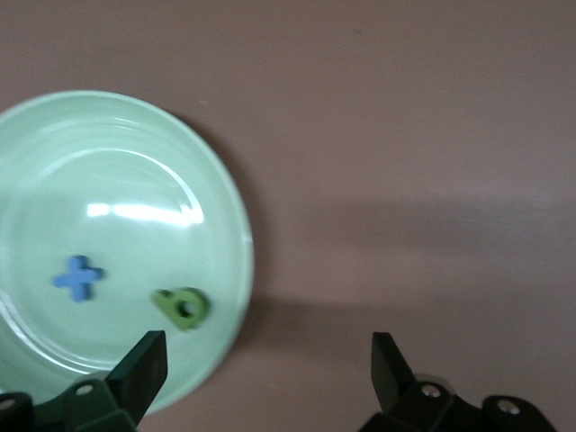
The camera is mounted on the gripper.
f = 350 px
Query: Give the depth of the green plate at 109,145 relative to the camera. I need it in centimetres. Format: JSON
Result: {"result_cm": 22.4}
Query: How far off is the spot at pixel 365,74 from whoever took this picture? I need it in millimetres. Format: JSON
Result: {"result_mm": 224}
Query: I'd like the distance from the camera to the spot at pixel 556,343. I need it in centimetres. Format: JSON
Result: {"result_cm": 22.2}
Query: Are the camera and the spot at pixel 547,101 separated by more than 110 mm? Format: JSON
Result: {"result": true}
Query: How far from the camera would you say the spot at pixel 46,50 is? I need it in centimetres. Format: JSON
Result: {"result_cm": 23.3}
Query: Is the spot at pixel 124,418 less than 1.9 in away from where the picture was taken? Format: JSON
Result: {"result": false}
